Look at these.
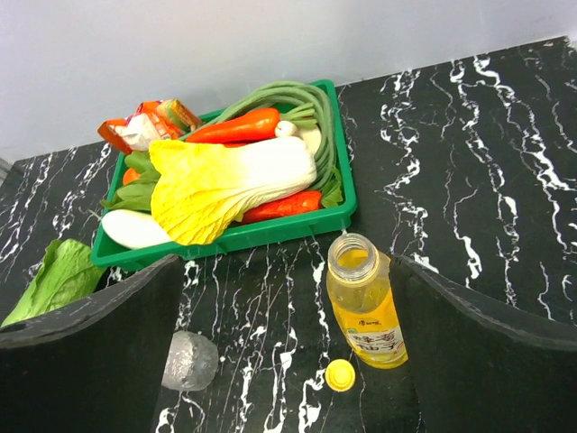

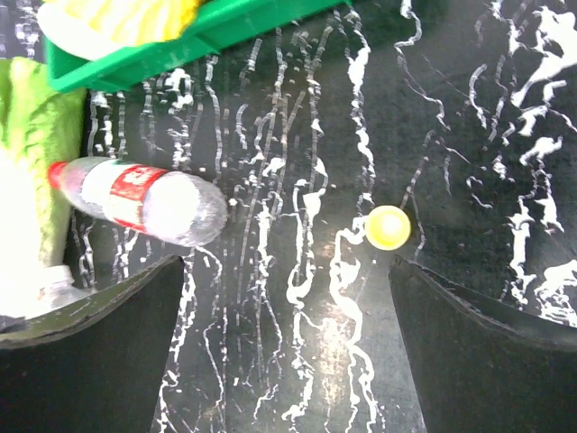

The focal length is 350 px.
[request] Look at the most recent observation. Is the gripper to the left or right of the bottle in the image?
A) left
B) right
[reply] B)
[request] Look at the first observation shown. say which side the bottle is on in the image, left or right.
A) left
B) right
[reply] A)
